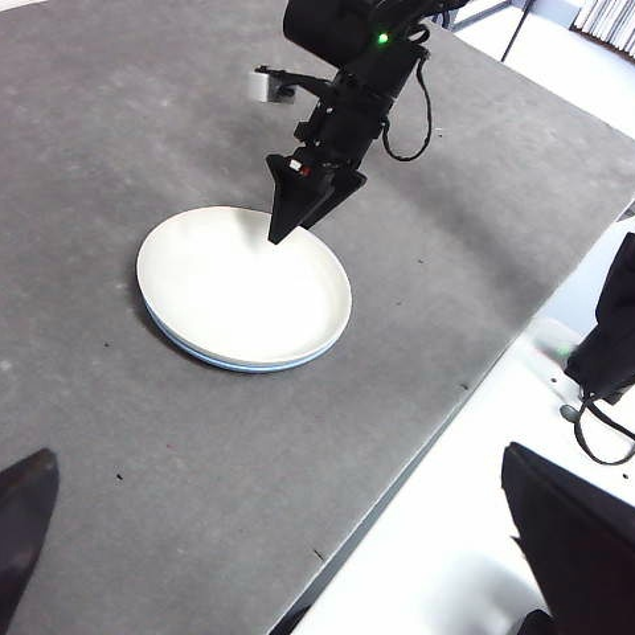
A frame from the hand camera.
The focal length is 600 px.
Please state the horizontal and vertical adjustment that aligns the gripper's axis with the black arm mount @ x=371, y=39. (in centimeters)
right by 6.9 cm / up by 11.1 cm
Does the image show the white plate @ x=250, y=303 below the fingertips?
no
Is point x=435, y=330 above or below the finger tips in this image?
above
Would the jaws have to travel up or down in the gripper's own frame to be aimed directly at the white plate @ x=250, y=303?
down
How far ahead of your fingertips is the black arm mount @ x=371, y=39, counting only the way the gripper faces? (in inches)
about 16.6 in
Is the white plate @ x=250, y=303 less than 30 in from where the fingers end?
yes
